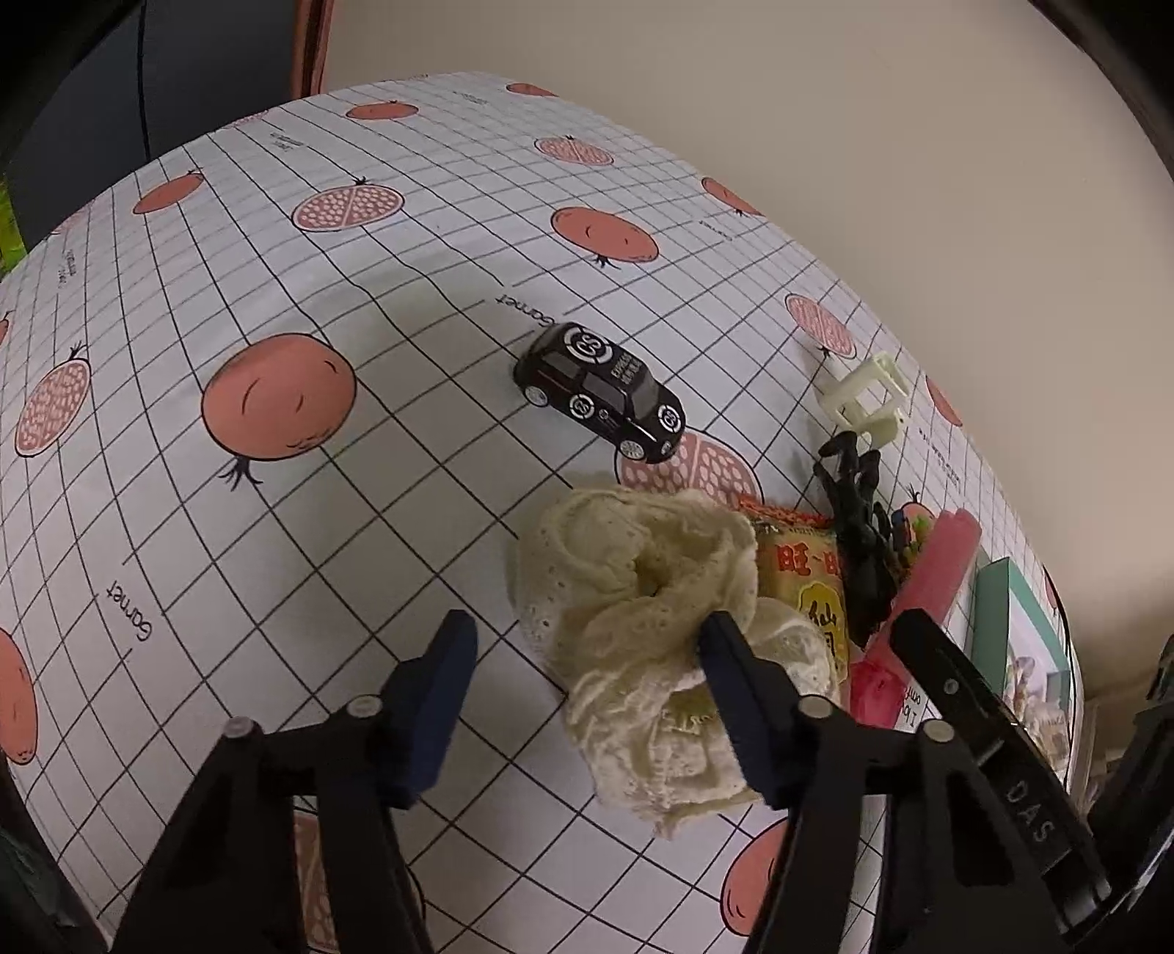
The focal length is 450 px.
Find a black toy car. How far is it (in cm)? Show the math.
Position in the image: (602, 392)
Endpoints: (526, 346), (683, 437)
Apparent size = √((683 − 526)² + (437 − 346)²) = 181 px
Physical size ≈ 7.1 cm
Depth = focal length × physical size ÷ apparent size = 450 × 7.1 ÷ 181 = 17.7 cm
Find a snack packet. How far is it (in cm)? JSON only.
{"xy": [804, 580], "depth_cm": 15.4}
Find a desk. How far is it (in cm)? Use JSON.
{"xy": [294, 257], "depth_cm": 17.4}
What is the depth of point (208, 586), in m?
0.11
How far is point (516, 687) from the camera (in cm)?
13.4
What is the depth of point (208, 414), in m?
0.13
